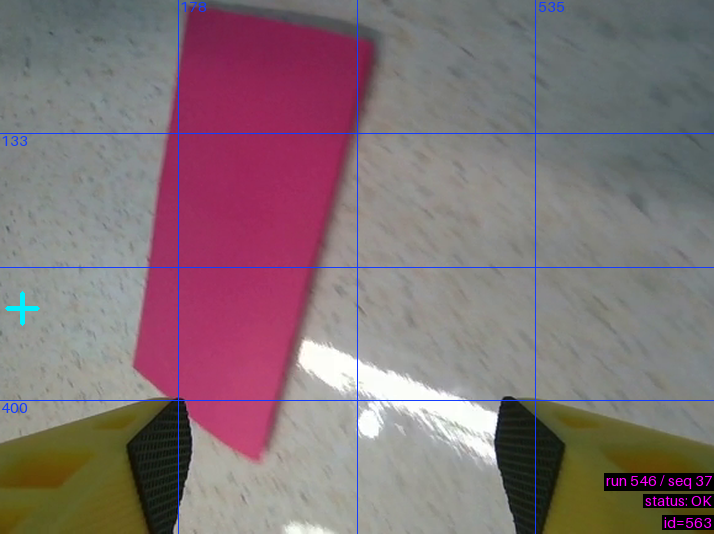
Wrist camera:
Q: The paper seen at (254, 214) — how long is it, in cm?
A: 19.6
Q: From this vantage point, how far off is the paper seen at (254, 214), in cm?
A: 21.6
